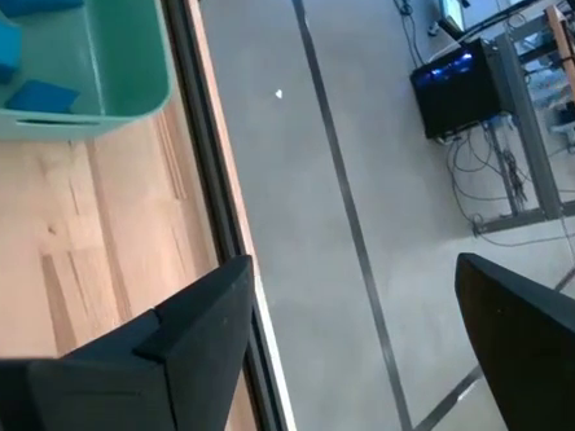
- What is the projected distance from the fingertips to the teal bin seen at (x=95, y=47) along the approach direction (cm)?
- 27.6 cm.
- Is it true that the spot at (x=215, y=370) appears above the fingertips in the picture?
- No.
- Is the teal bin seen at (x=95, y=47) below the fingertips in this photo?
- No.
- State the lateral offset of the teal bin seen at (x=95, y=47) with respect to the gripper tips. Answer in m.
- Left by 0.201 m.
